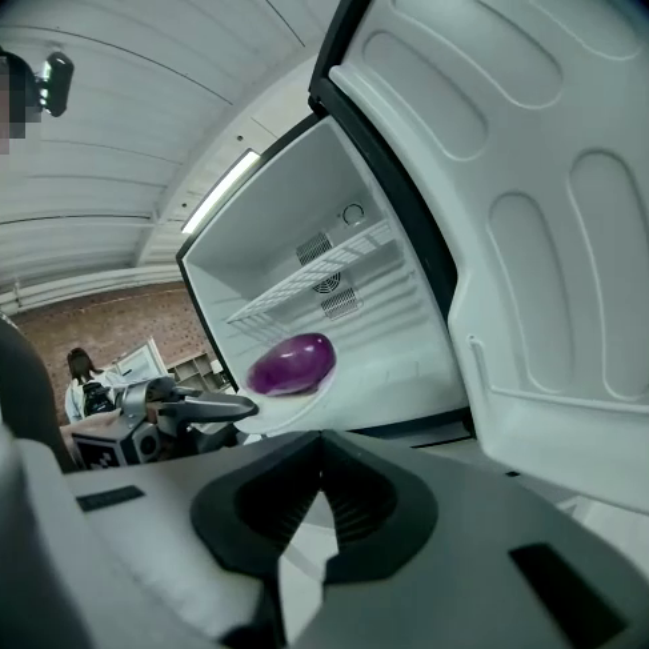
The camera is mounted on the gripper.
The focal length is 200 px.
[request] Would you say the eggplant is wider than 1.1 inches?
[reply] Yes.
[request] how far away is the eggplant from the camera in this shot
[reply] ~7.1 inches.
